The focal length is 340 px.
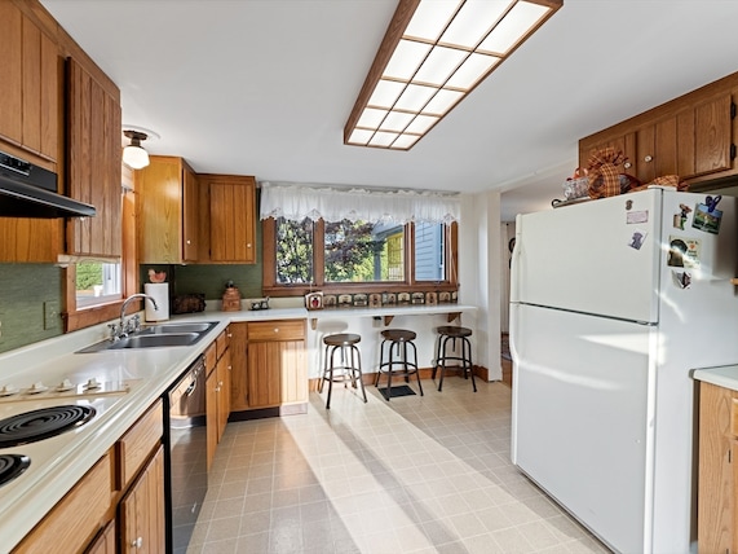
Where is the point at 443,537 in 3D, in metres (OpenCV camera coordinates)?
(0.38, 1.32, 1.73)

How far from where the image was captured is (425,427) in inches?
114

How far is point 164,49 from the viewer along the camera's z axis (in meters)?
1.43

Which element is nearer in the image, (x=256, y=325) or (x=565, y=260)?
(x=565, y=260)

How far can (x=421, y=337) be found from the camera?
415cm

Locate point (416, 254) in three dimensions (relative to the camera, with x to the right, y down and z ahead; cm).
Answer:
(59, -28, 422)

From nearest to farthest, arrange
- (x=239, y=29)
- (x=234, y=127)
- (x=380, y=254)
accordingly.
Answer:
1. (x=239, y=29)
2. (x=234, y=127)
3. (x=380, y=254)

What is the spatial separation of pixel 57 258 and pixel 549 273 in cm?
236

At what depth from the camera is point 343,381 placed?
368 cm

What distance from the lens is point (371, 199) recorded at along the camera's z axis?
383 cm

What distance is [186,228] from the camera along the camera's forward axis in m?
2.87

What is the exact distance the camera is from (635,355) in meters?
1.50

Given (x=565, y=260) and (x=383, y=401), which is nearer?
(x=565, y=260)

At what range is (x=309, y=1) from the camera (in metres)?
1.17

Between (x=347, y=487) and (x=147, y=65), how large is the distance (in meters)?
2.48

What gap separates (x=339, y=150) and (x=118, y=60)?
144 cm

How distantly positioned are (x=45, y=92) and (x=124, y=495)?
1.40m

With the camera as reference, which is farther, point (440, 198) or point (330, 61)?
point (440, 198)

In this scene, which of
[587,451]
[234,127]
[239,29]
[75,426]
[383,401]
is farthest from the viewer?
[383,401]

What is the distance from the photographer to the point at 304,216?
361 cm

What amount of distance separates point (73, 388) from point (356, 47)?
1.67m

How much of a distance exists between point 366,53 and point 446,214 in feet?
9.12

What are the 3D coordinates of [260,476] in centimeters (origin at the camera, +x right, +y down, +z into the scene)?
(-71, 130, 225)
